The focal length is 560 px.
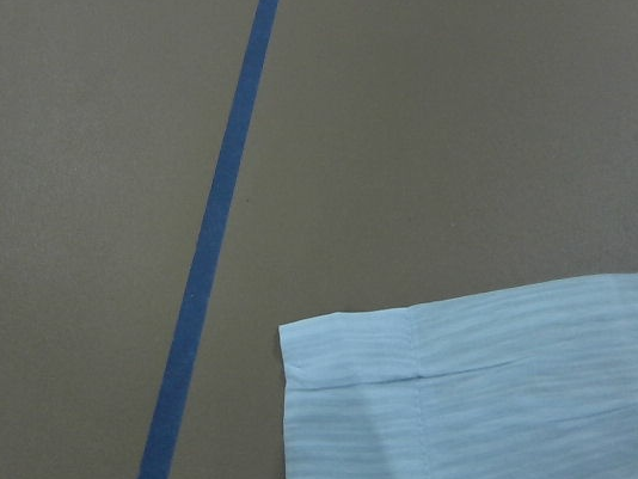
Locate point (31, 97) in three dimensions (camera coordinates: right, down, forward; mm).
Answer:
(-134, -66, 252)

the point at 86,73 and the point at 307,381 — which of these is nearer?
the point at 307,381

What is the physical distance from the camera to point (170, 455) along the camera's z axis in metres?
0.19

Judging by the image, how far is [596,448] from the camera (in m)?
0.19

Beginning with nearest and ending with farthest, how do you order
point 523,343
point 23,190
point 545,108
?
1. point 523,343
2. point 23,190
3. point 545,108

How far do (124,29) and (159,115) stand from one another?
0.06m

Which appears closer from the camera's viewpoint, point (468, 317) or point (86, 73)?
point (468, 317)

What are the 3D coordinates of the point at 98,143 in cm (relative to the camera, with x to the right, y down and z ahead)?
(-9.8, -4.2, 24.2)

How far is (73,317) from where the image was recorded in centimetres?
20.6

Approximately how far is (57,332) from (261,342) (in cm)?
7.6

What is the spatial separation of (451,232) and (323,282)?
0.06 meters

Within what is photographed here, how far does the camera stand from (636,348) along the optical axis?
20.6 cm

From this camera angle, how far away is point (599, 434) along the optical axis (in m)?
0.19

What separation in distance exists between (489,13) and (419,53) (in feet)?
0.15

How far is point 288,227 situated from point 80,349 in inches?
3.58

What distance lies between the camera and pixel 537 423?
0.634 ft

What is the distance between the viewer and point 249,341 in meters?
0.20

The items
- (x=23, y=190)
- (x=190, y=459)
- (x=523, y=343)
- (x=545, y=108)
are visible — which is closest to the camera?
(x=190, y=459)

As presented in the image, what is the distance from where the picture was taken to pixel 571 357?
0.671 ft

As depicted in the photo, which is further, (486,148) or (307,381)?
(486,148)

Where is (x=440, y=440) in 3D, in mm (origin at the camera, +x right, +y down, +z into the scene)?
(41, 67, 190)

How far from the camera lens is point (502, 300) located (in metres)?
0.21

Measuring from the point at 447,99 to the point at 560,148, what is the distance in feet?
0.18
